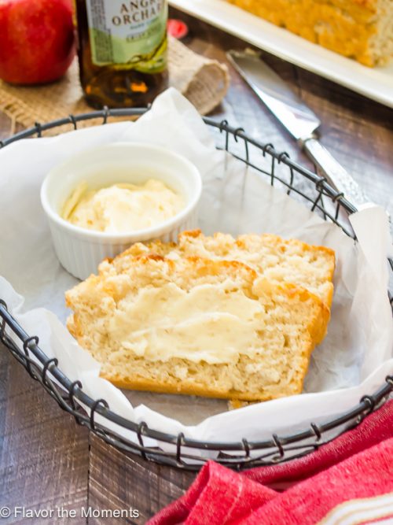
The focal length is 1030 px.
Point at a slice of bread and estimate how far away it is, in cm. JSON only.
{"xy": [196, 327], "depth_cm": 45.6}
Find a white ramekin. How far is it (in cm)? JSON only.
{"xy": [110, 172], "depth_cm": 54.7}
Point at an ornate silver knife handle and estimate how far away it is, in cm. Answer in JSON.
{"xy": [335, 172], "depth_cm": 56.1}
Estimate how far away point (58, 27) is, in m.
0.64
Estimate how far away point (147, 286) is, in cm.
47.5
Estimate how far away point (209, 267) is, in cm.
47.8
